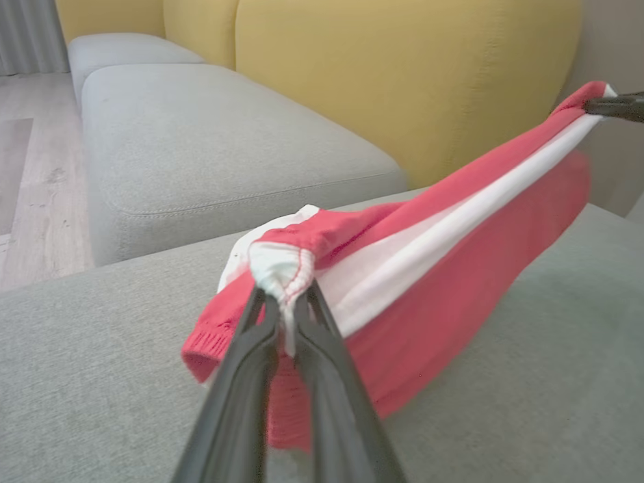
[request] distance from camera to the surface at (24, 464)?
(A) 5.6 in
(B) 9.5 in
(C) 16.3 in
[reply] (A) 5.6 in
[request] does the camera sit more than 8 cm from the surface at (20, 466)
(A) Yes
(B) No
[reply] (A) Yes
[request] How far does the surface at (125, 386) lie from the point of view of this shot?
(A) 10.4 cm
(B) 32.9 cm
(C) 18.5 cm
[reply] (C) 18.5 cm
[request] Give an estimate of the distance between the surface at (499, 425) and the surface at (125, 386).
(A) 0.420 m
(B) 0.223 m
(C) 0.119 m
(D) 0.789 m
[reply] (B) 0.223 m
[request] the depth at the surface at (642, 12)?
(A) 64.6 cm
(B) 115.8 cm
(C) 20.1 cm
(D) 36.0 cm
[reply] (A) 64.6 cm
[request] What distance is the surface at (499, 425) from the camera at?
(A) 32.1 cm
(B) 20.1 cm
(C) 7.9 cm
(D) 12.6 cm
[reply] (B) 20.1 cm
